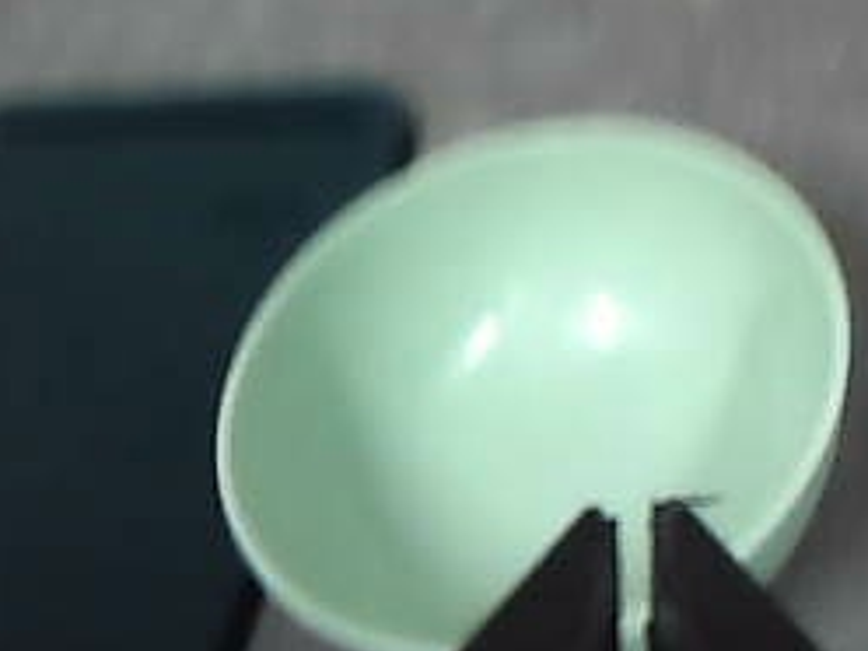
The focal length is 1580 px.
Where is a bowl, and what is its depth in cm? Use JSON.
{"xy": [579, 313], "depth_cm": 40.0}
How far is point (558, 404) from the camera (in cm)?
39.6
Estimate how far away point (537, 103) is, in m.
0.465
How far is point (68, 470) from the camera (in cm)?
40.5
